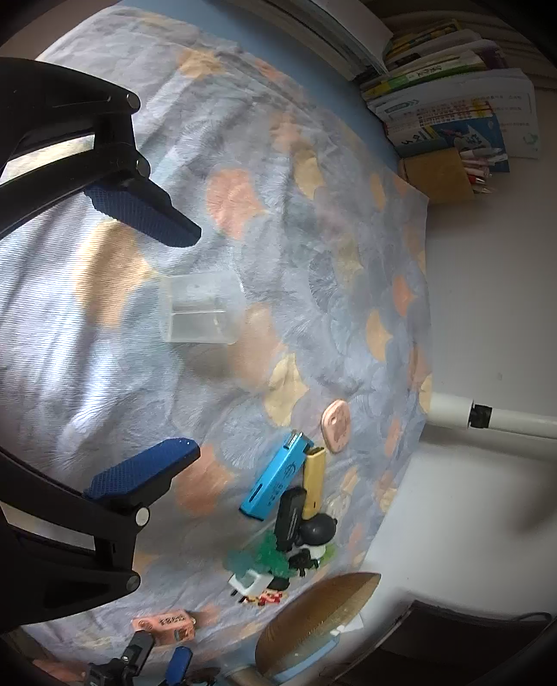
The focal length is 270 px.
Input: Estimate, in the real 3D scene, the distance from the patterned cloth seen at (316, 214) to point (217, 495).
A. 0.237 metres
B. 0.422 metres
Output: A
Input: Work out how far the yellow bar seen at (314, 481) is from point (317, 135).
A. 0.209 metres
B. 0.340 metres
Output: B
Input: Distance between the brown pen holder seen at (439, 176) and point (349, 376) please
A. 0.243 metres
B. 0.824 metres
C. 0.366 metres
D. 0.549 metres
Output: C
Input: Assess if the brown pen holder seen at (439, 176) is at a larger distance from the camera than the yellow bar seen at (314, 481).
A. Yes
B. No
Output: A
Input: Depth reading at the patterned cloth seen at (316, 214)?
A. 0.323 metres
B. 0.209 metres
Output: B
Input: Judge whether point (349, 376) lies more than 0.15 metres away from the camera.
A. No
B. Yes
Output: B
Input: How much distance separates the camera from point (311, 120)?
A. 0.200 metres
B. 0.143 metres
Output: A
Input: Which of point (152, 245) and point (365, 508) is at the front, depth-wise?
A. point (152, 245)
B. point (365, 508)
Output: A
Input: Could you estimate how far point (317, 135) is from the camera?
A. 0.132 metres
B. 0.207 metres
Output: B
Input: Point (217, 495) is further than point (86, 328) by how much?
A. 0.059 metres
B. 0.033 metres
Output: A
